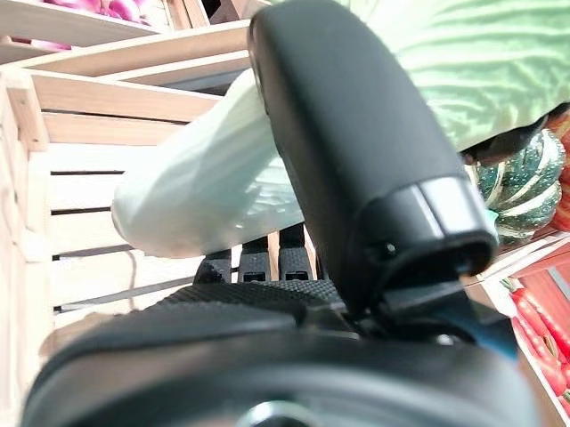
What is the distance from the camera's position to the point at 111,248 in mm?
425

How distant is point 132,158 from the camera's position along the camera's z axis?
0.511 meters

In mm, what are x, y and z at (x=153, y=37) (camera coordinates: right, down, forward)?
(-216, -285, 460)

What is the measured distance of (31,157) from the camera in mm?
403

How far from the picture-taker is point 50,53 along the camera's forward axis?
18.28 inches

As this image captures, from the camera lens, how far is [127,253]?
432 mm

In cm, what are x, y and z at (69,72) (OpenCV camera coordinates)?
(-34.4, -21.8, 44.0)

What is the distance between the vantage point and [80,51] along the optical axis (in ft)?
1.402

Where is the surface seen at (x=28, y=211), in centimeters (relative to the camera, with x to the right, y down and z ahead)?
(-33.3, 0.6, 35.6)

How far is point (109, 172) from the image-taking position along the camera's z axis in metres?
0.478

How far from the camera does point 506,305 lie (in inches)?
10.07

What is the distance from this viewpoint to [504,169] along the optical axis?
28.8 centimetres
